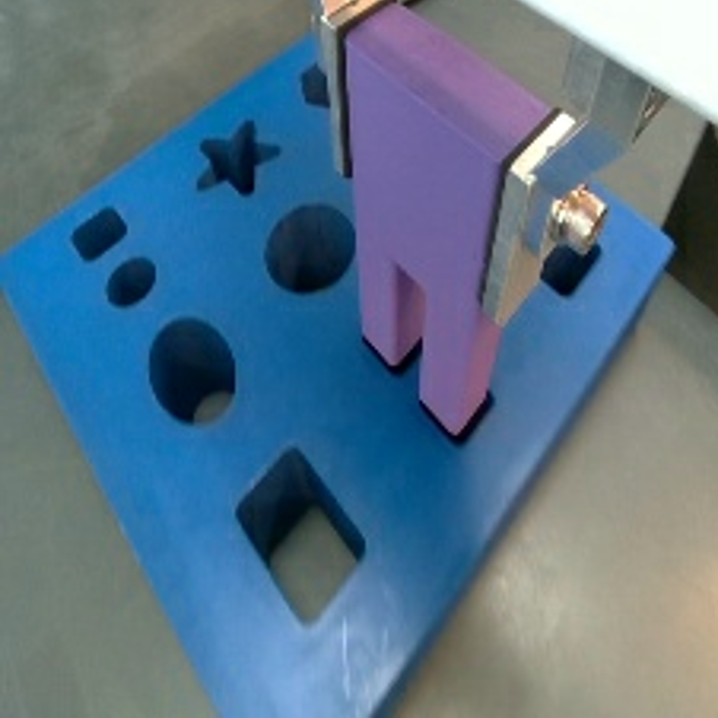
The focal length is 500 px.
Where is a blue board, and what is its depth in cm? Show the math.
Pixel: (154, 297)
Opposite edges: (48, 224), (508, 513)
Size in pixels = sqrt((508 - 48)^2 + (513 - 224)^2) = 543 px
Actual size ≈ 23.7 cm
Depth = focal length * actual size / size in pixels = 500 * 23.7 / 543 = 21.8 cm
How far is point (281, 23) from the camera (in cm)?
36.7
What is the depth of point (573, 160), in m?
0.102
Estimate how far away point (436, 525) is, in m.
0.174
